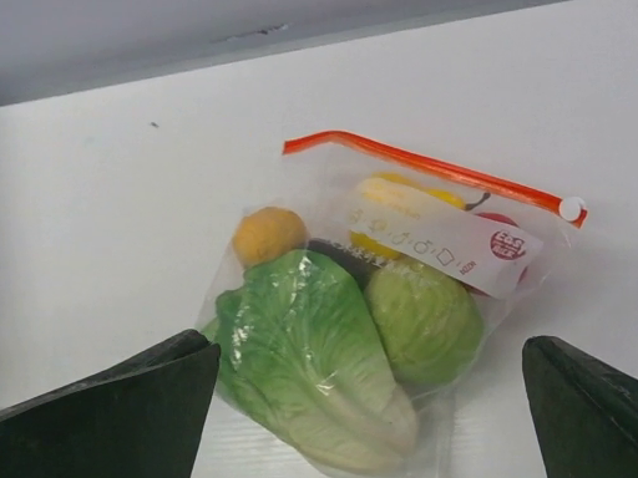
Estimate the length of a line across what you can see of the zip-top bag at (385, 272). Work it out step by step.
Actual size: about 23.2 cm
Opposite edges: (297, 449), (442, 160)
Apparent size = sqrt((442 - 297)^2 + (449 - 160)^2) = 323 px
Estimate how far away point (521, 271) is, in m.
0.365
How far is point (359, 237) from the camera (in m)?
0.364
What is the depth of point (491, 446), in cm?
40.4
